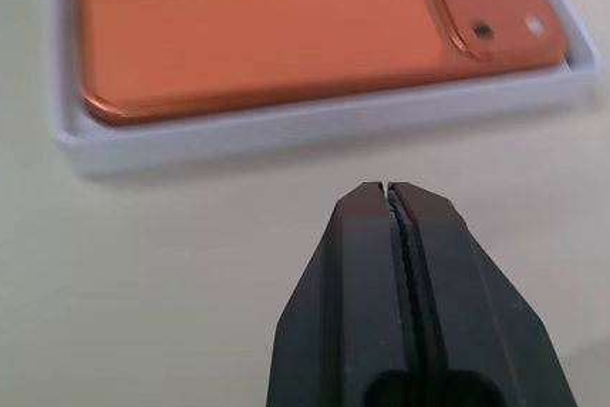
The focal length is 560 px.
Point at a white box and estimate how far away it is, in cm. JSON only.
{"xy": [98, 148], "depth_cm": 16.1}
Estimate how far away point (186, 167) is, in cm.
17.1
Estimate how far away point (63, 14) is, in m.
0.182
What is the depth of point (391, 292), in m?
0.066
